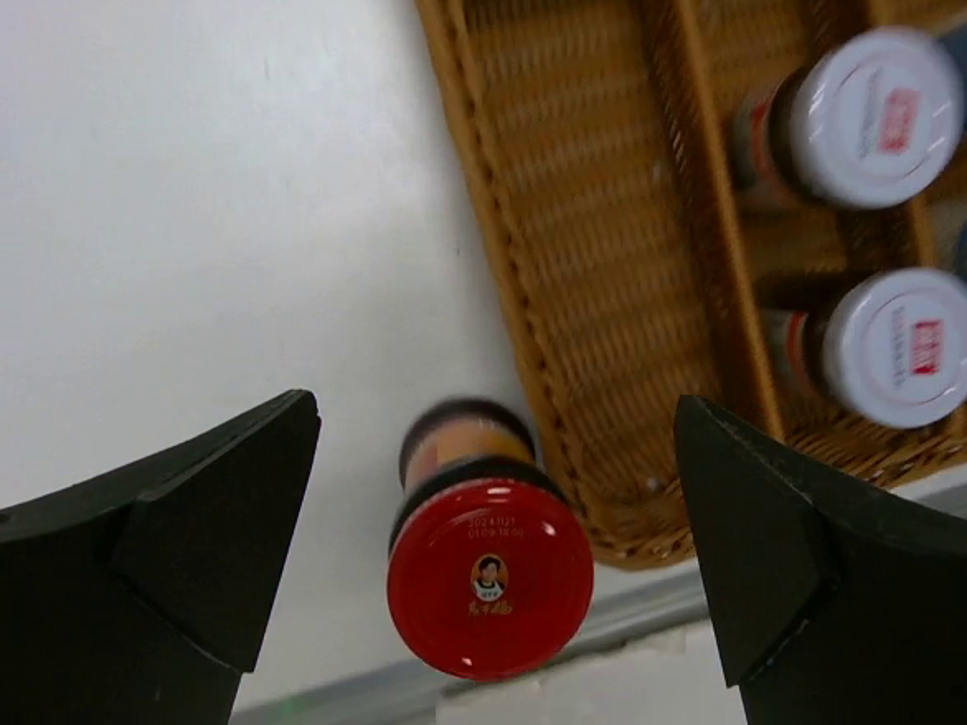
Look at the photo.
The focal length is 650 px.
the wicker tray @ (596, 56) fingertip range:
22.5 centimeters
